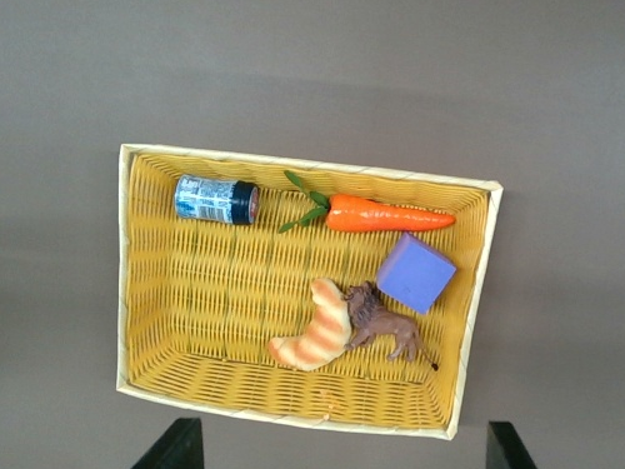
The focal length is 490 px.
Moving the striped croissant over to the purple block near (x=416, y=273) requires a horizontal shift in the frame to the right.
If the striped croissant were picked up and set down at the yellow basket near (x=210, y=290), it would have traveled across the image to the left.
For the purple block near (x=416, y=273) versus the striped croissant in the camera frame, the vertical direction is up.
